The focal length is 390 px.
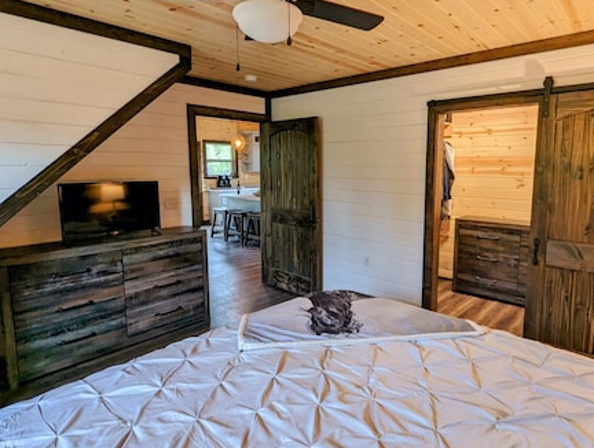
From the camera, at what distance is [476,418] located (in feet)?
4.39

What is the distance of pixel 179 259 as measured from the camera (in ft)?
12.0

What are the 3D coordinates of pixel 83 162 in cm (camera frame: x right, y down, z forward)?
(-181, -54, 354)

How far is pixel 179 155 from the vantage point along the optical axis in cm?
414

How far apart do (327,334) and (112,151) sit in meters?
2.75

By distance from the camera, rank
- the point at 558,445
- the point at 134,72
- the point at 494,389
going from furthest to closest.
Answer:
the point at 134,72, the point at 494,389, the point at 558,445

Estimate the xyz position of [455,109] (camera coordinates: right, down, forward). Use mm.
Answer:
(1440, -1039, 3294)

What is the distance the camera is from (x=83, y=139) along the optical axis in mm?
2763

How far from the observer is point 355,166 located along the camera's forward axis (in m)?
4.17

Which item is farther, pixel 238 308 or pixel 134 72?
pixel 238 308

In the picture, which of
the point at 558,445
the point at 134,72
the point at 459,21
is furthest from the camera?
the point at 134,72

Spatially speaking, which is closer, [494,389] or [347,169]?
[494,389]

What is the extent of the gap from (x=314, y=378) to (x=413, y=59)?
9.49 feet

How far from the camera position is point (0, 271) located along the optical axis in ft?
9.25

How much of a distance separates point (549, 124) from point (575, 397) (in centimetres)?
214

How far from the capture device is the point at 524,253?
401 cm

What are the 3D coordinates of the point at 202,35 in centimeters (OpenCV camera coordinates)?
(-68, -141, 289)

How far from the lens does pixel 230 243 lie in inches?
311

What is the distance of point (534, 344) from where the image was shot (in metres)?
1.87

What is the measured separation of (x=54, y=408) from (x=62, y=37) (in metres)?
2.27

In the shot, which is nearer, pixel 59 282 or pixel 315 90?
pixel 59 282

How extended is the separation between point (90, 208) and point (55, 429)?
2.22 metres

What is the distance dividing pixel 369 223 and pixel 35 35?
311 cm
